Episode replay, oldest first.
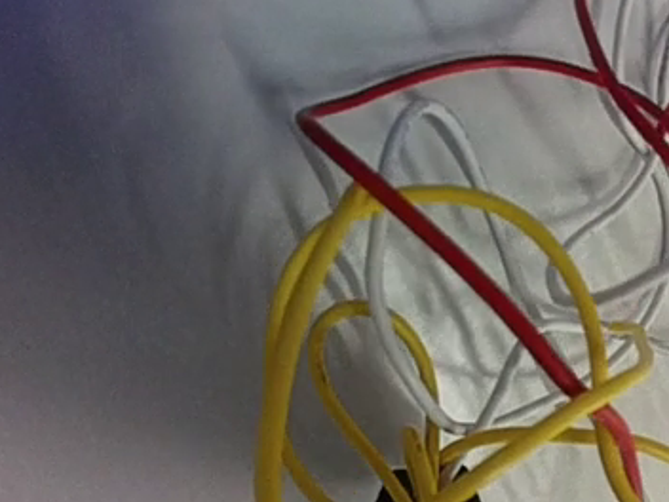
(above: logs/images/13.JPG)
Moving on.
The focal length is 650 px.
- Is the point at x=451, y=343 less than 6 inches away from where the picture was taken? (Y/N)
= Y
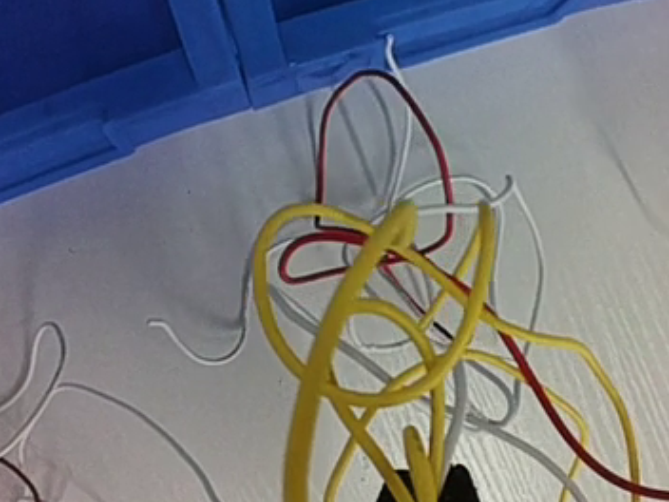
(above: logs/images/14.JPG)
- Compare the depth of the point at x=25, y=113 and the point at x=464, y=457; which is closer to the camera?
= point at x=25, y=113
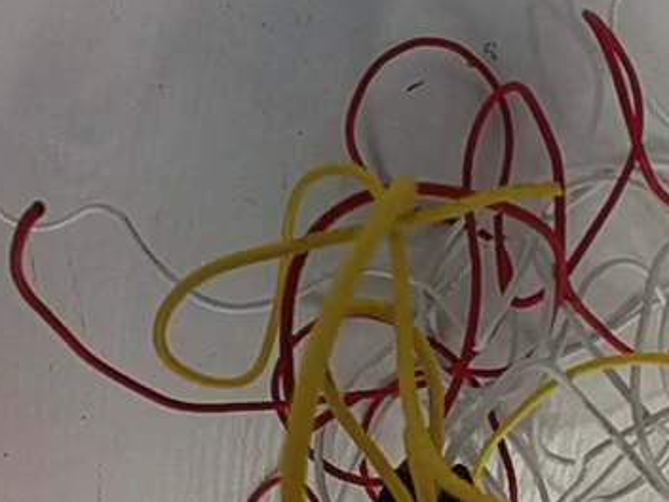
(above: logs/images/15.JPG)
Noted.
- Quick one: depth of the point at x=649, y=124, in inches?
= 5.6
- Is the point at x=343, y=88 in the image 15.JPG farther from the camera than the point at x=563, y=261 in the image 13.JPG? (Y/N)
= Y
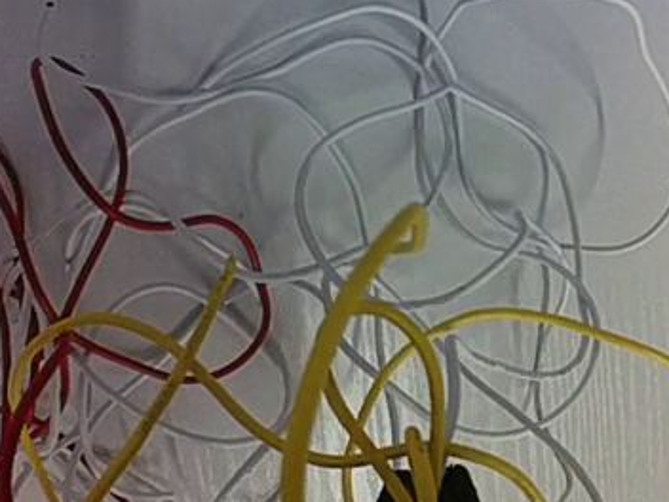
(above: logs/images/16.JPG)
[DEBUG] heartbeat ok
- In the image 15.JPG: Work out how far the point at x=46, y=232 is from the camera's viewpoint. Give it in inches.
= 6.5
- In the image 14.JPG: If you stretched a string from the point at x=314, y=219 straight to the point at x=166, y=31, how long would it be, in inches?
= 3.5
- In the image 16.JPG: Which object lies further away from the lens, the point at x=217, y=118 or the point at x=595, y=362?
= point at x=595, y=362
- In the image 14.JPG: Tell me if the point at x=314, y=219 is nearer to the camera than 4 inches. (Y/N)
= N
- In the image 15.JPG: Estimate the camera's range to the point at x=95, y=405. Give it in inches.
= 6.6
